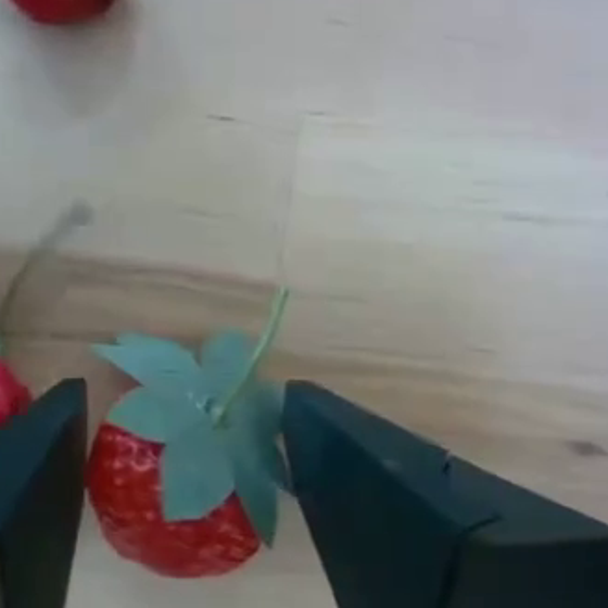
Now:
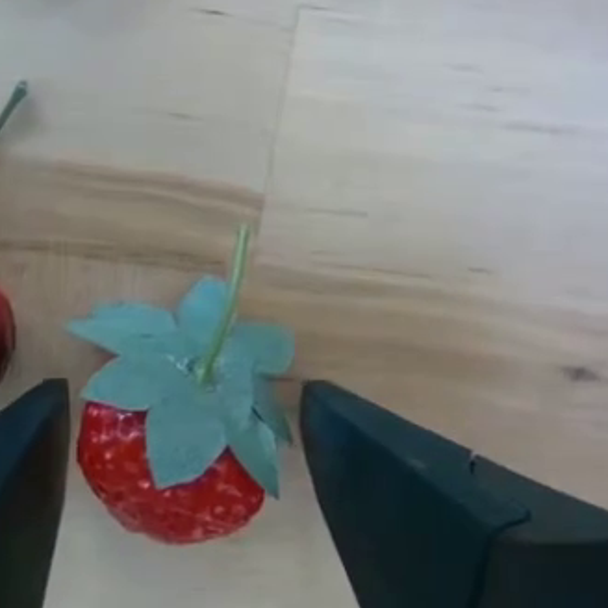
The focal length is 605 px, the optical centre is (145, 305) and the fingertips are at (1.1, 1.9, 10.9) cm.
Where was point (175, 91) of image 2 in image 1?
[192, 192]
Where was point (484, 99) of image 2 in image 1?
[478, 192]
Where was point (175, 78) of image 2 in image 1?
[192, 180]
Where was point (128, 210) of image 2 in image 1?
[151, 301]
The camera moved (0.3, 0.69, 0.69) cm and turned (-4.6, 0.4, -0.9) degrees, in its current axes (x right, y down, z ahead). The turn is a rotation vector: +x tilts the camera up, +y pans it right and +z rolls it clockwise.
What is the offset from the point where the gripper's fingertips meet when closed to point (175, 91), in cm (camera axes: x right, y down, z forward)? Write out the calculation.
Match in image 1: (192, 192)
Lens distortion: small
Without the rotation = (192, 192) rotated by (4.6, -0.4, 0.9) degrees = (191, 142)
Parallax in y = 142 - 91 = 51 px
Pixels from centre = 142 - 305 = -163 px
Depth = (focal length × move down - pixels from centre × move ahead) / parallax = (605 × 0.69 - (-163) × 0.69) / 51 = (417.45 - (-112.47)) / 51 = 529.92 / 51 = 10.4 cm
Right of the camera = (x - centre x) × depth / focal length = (175 - 145) × 10.4 / 605 = 0.5 cm
Down from the camera = (y - centre y) × depth / focal length = (91 - 305) × 10.4 / 605 = -3.7 cm
Offset = (right, down, depth) - fingertips = (0.5, -3.7, 10.4) - (1.1, 1.9, 10.9) = (-0.6, -5.6, -0.5) cm
Between the fingers? no
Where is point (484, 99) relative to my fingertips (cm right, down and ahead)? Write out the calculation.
Match in image 1: (478, 192)
Lens distortion: small
Without the rotation = (478, 192) rotated by (4.6, -0.4, 0.9) degrees = (481, 147)
Parallax in y = 147 - 99 = 48 px
Pixels from centre = 147 - 305 = -158 px
Depth = (focal length × move down - pixels from centre × move ahead) / parallax = (605 × 0.69 - (-158) × 0.69) / 48 = (417.45 - (-109.02)) / 48 = 526.47 / 48 = 11.0 cm
Right of the camera = (x - centre x) × depth / focal length = (484 - 145) × 11.0 / 605 = 6.2 cm
Down from the camera = (y - centre y) × depth / focal length = (99 - 305) × 11.0 / 605 = -3.7 cm
Offset = (right, down, depth) - fingertips = (6.2, -3.7, 11.0) - (1.1, 1.9, 10.9) = (5.1, -5.6, 0.1) cm
Between the fingers? no
